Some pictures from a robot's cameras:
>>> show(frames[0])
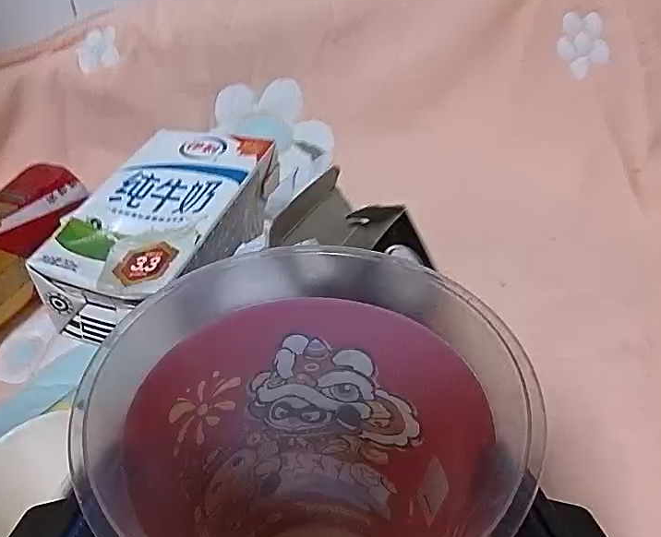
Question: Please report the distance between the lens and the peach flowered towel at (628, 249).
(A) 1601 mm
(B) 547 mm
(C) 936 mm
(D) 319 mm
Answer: (D)

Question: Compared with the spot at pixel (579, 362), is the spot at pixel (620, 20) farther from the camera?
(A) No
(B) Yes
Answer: (B)

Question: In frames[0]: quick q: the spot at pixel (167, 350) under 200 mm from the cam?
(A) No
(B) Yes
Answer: (B)

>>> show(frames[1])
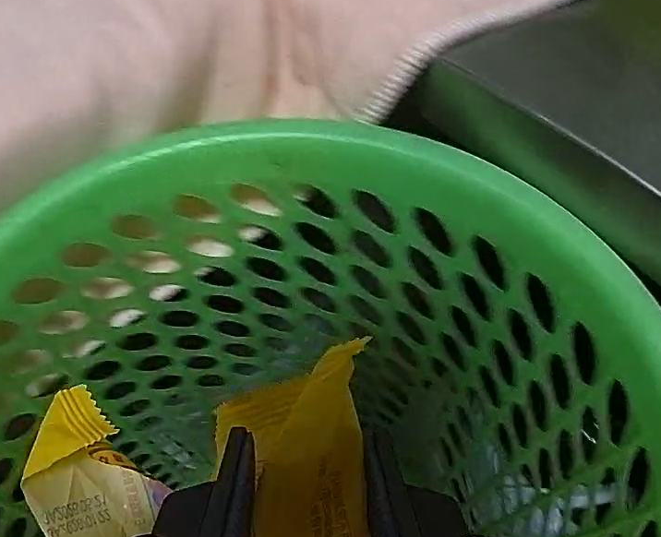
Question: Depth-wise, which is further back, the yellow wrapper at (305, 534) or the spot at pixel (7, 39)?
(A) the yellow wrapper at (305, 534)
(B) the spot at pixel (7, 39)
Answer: (B)

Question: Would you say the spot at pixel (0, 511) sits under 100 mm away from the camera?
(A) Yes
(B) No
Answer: (B)

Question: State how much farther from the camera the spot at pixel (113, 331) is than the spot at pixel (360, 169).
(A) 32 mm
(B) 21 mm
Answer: (A)

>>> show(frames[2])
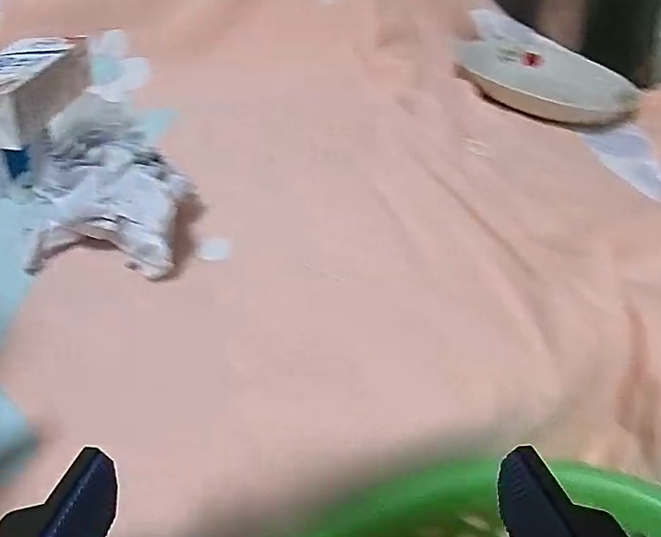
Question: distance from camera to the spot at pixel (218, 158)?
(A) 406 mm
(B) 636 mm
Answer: (A)

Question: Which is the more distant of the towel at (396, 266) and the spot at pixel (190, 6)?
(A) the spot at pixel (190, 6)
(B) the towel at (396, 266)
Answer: (A)

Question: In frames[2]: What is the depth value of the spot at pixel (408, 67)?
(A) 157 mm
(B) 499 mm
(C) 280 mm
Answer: (B)

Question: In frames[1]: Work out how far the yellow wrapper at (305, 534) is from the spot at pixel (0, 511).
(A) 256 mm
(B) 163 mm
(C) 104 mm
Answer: (B)

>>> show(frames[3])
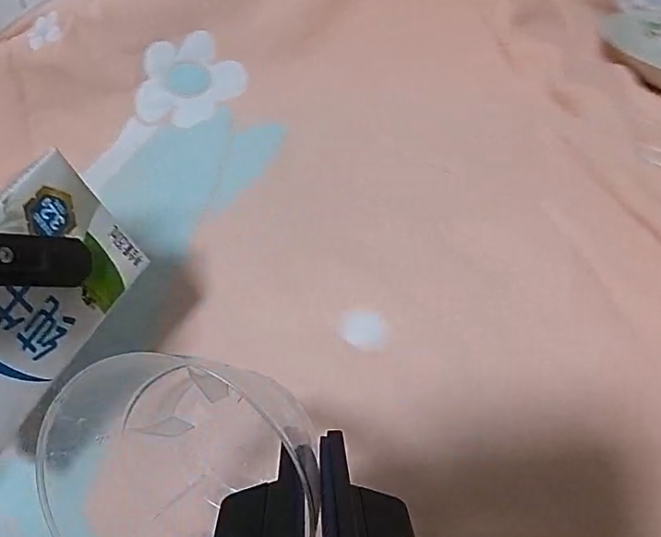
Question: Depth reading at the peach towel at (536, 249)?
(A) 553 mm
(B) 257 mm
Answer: (B)

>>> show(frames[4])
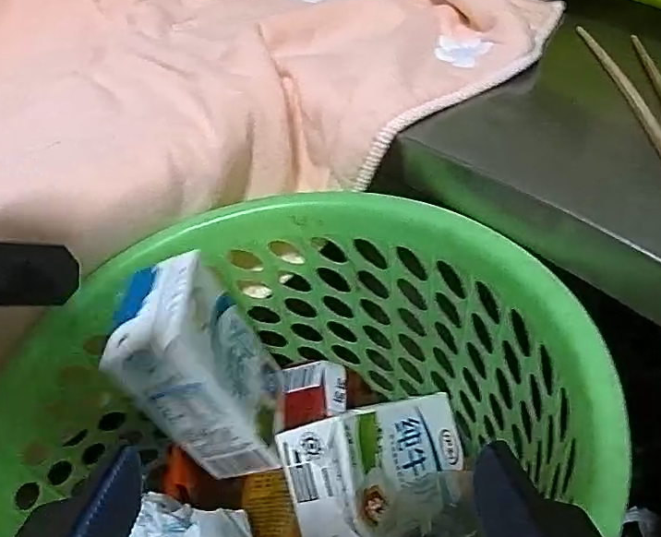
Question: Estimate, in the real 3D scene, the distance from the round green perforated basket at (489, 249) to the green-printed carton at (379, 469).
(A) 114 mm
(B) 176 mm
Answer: (A)

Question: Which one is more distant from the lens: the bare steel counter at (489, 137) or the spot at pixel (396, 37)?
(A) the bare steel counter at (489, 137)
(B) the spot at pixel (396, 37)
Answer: (B)

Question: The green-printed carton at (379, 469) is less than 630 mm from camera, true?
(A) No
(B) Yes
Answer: (B)

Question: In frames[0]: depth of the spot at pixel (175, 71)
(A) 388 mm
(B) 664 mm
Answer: (A)

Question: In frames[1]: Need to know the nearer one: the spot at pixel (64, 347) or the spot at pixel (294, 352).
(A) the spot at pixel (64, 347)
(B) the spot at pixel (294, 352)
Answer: (A)

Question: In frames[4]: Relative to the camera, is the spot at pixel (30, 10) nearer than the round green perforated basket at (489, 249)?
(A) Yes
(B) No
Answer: (B)

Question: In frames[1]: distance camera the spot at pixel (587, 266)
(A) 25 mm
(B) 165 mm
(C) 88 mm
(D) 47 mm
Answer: (B)

